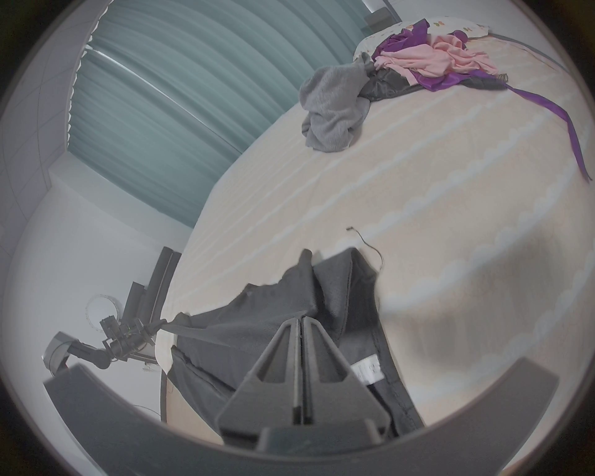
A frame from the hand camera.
Depth difference? the spot at pixel 202,141 vs. the spot at pixel 256,103. (Unit: centimetres) No need to be exact.
Answer:
24
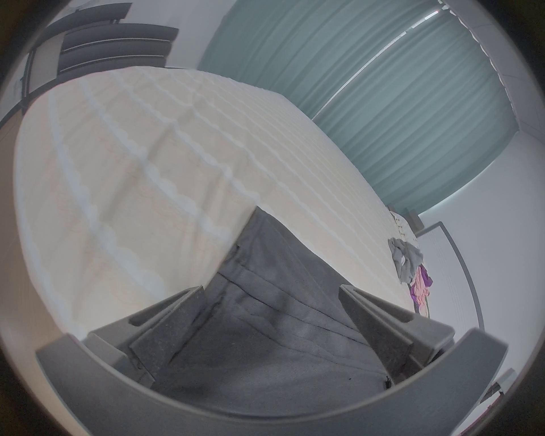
Depth difference? the spot at pixel 390,226 vs. the spot at pixel 204,252. (Unit: centimetres) No need to be exact.
Answer:
75
